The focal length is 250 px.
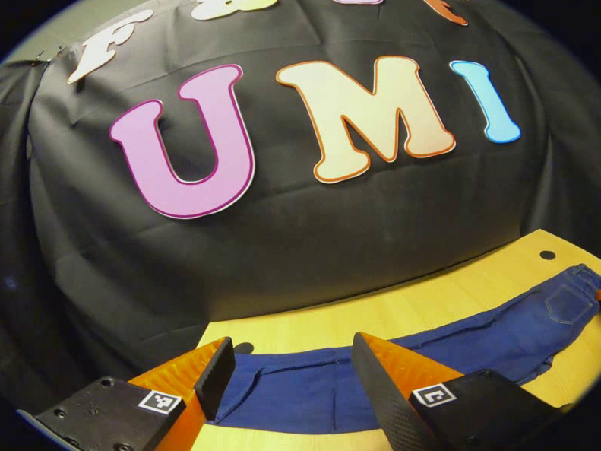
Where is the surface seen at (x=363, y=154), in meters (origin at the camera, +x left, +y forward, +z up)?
(-0.119, 0.431, 0.154)

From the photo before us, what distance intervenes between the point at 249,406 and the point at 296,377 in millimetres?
106

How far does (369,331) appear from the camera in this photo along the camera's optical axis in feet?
1.45

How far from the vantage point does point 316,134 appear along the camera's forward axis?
1.361 ft

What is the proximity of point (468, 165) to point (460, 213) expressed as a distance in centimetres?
13.1

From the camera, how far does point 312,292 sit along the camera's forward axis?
552 millimetres

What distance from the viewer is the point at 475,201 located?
47.9 centimetres

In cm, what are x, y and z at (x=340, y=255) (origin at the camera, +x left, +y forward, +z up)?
(-8.7, 51.4, -7.2)

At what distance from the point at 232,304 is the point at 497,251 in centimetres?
76.0

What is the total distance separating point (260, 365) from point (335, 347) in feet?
0.51

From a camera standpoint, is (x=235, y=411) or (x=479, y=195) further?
(x=479, y=195)

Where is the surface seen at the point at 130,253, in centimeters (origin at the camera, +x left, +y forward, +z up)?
(40.9, 47.8, -7.2)

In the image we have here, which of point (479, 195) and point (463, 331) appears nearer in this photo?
point (463, 331)

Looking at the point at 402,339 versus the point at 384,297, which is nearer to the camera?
the point at 402,339

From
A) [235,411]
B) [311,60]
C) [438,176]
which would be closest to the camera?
[235,411]

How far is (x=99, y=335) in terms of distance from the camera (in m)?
0.52

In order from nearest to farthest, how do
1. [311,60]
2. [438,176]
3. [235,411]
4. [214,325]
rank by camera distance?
[235,411], [311,60], [438,176], [214,325]

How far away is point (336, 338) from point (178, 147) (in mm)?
533

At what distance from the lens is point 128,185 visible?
416 mm

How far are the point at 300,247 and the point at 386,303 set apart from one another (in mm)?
254

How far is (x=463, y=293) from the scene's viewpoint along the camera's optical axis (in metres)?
0.45

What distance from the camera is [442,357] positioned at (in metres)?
0.30

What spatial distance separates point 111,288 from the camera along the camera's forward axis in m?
0.51
